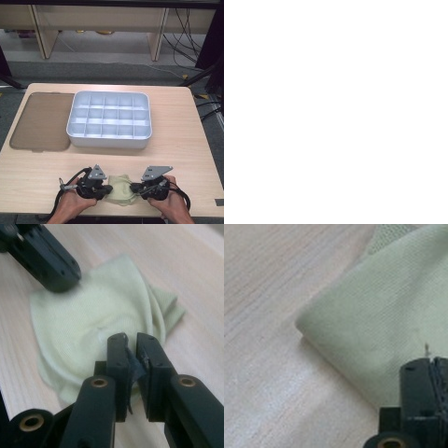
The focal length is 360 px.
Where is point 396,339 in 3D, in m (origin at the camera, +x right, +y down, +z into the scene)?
(0.018, 0.001, 0.104)

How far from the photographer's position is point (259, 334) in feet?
0.434

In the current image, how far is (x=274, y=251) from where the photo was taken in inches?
5.90

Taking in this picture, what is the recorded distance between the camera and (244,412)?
0.119m

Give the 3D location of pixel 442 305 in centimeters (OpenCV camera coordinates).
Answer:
(3.6, -1.1, 11.8)

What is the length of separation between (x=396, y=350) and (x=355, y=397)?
28mm

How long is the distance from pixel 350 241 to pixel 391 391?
0.077m

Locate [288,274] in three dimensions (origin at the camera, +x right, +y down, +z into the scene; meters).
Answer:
(-0.017, -0.024, 0.145)

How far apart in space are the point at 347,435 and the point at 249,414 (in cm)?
3.2

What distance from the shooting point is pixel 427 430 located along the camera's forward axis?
0.071 meters

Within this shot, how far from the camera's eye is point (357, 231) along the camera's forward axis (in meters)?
0.157

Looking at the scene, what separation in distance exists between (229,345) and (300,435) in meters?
0.040

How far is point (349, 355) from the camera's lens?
116mm

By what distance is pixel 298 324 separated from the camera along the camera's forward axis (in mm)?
123

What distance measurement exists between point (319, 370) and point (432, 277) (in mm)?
51

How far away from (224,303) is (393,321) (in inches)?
2.50

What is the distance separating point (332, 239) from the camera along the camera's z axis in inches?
6.05

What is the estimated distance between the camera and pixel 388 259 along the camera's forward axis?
0.388 ft
